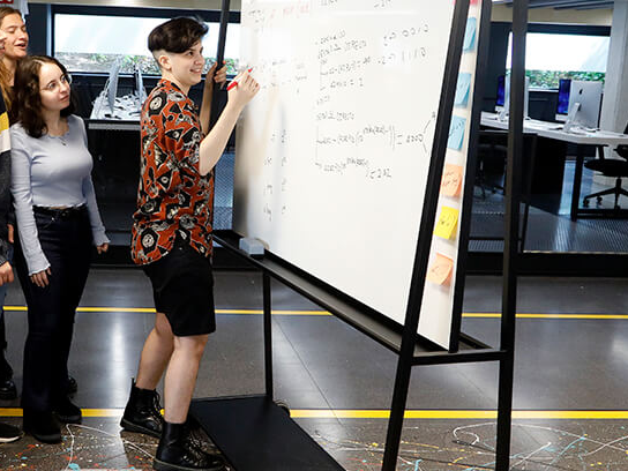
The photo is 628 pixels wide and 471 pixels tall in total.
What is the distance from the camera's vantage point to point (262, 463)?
3.02 metres

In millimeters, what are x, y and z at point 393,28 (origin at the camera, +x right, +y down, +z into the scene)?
(197, -536, 2269)

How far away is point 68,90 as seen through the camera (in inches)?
120

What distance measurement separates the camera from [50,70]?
3.03m

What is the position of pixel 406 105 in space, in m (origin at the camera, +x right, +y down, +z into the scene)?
(0.23, -0.33, 2.20)

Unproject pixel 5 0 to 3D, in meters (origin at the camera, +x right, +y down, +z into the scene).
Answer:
(-2.88, -2.20, 7.69)

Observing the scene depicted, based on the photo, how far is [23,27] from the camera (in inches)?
123

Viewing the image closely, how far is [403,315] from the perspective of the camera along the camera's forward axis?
221cm

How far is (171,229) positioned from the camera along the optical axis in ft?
9.67

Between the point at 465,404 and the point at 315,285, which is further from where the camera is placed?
the point at 465,404

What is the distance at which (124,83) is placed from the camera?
42.8ft

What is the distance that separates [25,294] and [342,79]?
1.51 meters

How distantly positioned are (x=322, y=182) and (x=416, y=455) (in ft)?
4.55

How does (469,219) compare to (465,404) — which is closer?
(469,219)

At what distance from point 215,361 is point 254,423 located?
1.04 metres

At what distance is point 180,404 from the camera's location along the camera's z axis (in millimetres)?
3080

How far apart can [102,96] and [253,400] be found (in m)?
6.38

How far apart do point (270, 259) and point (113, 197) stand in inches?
197

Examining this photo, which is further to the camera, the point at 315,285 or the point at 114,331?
the point at 114,331

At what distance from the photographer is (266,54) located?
313 cm

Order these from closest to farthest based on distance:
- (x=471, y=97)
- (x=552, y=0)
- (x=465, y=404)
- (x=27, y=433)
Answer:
(x=471, y=97) → (x=27, y=433) → (x=465, y=404) → (x=552, y=0)

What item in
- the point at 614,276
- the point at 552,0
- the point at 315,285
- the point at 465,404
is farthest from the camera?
the point at 552,0

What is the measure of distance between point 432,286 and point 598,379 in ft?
8.96
